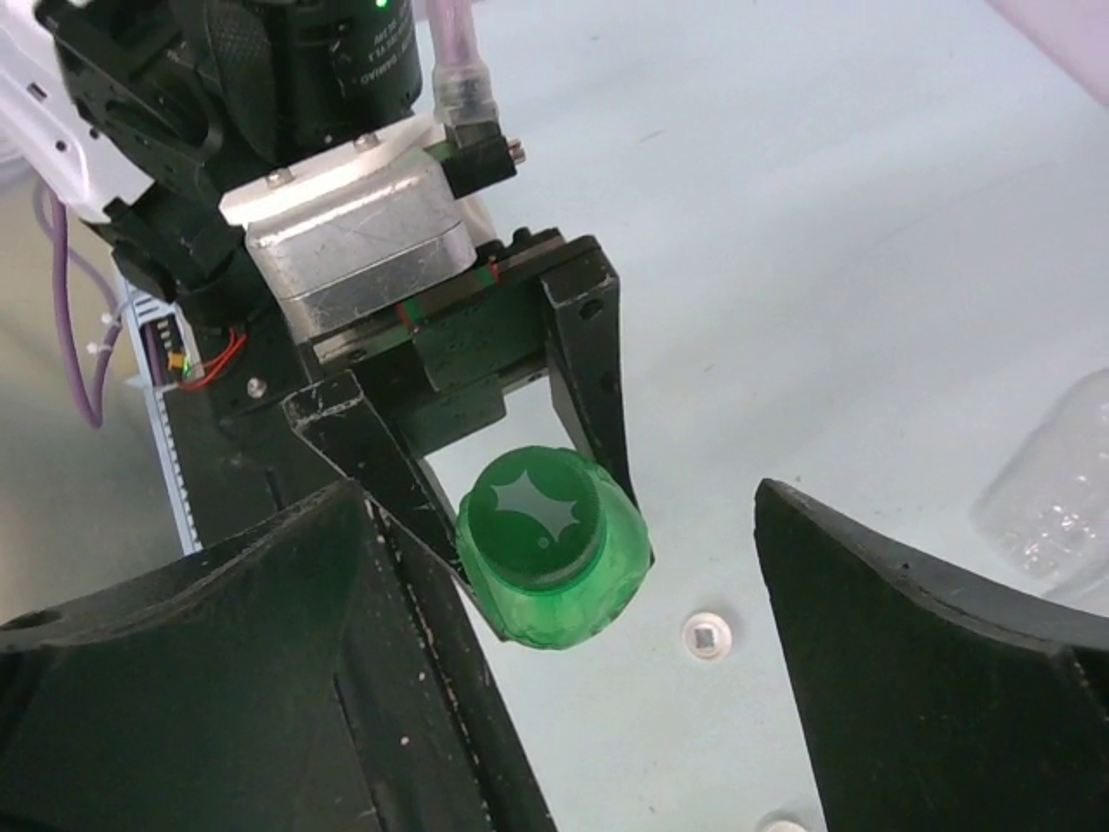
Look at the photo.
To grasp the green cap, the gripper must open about 2.9 centimetres.
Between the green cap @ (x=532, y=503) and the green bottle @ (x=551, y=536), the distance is 0.8 centimetres.
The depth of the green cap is 15.1 centimetres.
